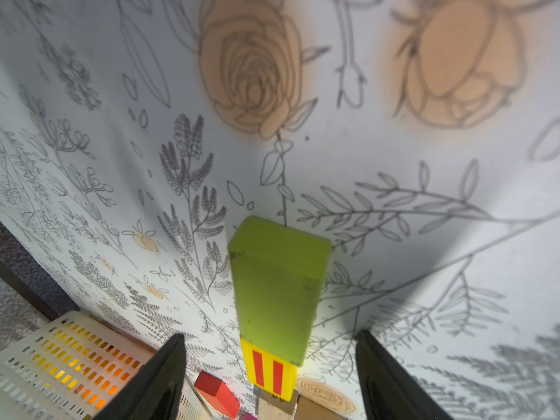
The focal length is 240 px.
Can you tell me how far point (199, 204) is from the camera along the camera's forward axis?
91 millimetres

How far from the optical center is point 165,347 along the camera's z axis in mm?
82

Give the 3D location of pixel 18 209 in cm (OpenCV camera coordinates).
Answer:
(-21.4, -0.1, 18.1)

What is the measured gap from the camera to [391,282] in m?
0.077

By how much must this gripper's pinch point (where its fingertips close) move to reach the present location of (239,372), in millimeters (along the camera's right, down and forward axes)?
(-32, 79, 106)

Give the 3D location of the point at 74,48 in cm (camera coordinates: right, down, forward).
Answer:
(-6.4, -4.7, 7.0)

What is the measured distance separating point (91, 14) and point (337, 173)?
0.078 meters

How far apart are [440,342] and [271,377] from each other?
0.264 feet

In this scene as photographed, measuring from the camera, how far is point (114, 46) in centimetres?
6.4

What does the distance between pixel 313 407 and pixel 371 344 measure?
0.107 meters

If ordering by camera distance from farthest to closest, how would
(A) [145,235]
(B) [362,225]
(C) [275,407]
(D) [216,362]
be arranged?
(D) [216,362] → (C) [275,407] → (A) [145,235] → (B) [362,225]

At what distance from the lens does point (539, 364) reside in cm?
7.4

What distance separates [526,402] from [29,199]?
283 millimetres

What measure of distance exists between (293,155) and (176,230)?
0.236 feet

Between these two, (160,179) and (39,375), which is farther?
(39,375)

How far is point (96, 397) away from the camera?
227 mm

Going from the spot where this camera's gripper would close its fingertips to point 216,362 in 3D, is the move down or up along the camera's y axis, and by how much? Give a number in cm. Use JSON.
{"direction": "down", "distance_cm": 7.9}

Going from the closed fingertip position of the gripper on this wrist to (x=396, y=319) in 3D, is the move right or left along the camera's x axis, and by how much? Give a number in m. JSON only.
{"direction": "right", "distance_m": 0.045}

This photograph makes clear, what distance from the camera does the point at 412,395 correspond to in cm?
6.7

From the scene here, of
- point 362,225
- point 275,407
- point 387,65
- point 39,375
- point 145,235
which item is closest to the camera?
point 387,65

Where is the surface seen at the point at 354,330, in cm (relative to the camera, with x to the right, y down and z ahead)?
(3.1, 4.7, 10.0)

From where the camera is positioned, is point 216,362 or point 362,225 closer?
point 362,225

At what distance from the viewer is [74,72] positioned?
0.248 ft

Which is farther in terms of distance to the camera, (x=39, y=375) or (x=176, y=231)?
(x=39, y=375)

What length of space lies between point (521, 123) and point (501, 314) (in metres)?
0.052

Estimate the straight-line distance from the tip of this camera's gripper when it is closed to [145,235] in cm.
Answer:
8.3

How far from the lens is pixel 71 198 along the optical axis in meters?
0.132
